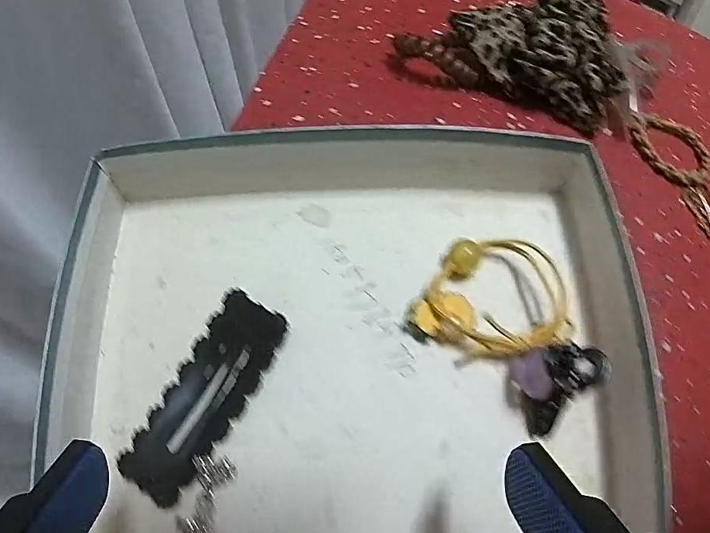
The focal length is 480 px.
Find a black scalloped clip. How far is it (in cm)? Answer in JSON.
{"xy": [211, 391], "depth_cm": 16.6}
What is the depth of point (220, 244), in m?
0.194
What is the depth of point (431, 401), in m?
0.165
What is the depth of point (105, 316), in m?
0.187
